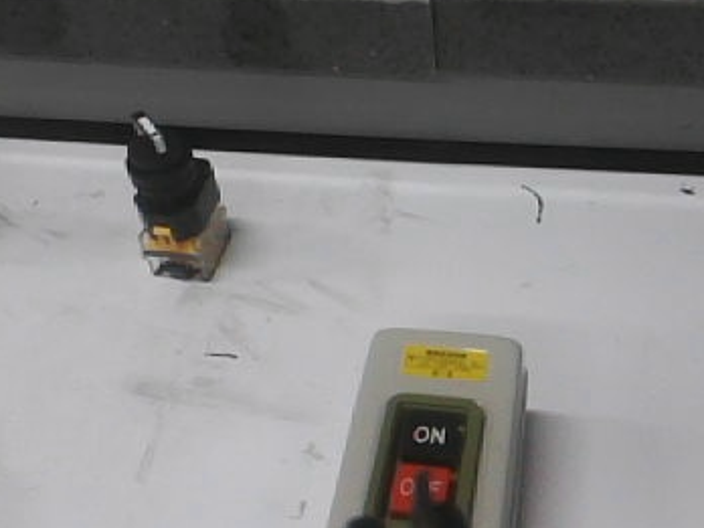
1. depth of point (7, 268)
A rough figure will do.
19 inches
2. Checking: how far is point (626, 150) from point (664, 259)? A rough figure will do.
3 inches
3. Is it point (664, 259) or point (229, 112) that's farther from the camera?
point (229, 112)
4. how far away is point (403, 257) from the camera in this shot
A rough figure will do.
18 inches
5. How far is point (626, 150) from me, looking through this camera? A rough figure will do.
19 inches
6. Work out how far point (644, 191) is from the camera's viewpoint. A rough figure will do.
18 inches
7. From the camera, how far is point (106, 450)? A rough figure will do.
16 inches
